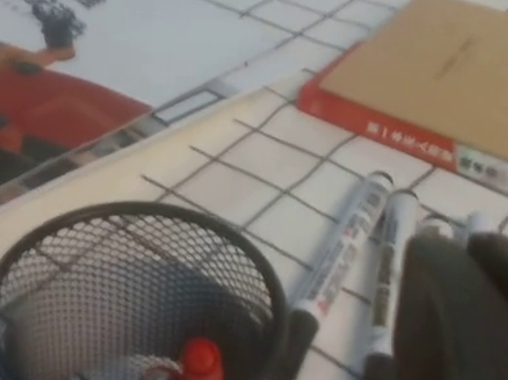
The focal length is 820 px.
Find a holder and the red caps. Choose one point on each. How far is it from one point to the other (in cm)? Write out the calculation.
Holder: at (37, 314), depth ≈ 27.1 cm
Red caps: at (200, 365), depth ≈ 25.6 cm
Difference in the image plane ≈ 5.4 cm
Depth difference = 27.1 - 25.6 = 1.5 cm
Straight-line distance = sqrt(difference in the image plane^2 + depth difference^2) = sqrt(5.4^2 + 1.5^2) = 5.6 cm
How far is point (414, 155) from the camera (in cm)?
46.7
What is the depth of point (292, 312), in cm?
35.5
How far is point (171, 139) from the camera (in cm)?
45.9
